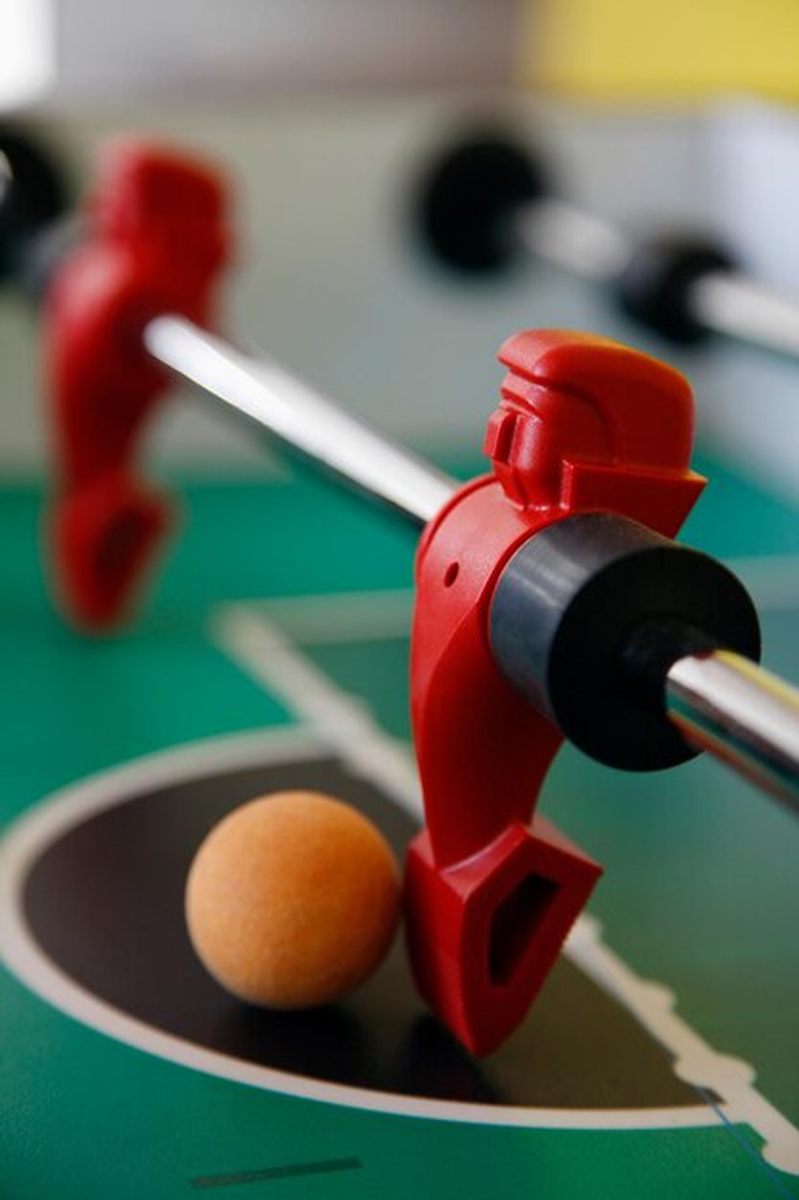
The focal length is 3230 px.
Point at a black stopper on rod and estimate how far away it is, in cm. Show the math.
Pixel: (614, 631)
Edges: (512, 558), (694, 750)
Size in the image = √((694 − 512)² + (750 − 558)²) = 265 px
True size ≈ 3.8 cm
Depth = focal length × true size ÷ size in the image = 3230 × 3.8 ÷ 265 = 46.3 cm
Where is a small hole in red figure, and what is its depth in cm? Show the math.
Pixel: (518, 924)
Edges: (491, 980), (541, 876)
Size in the image = √((541 − 491)² + (980 − 876)²) = 115 px
True size ≈ 1.9 cm
Depth = focal length × true size ÷ size in the image = 3230 × 1.9 ÷ 115 = 53.4 cm
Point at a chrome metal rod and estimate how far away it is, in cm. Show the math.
Pixel: (301, 416)
Edges: (148, 324), (443, 505)
Size in the image = √((443 − 148)² + (505 − 324)²) = 346 px
True size ≈ 6.5 cm
Depth = focal length × true size ÷ size in the image = 3230 × 6.5 ÷ 346 = 60.7 cm
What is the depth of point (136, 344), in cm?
73.1
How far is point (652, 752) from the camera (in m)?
0.472
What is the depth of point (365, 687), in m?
0.735
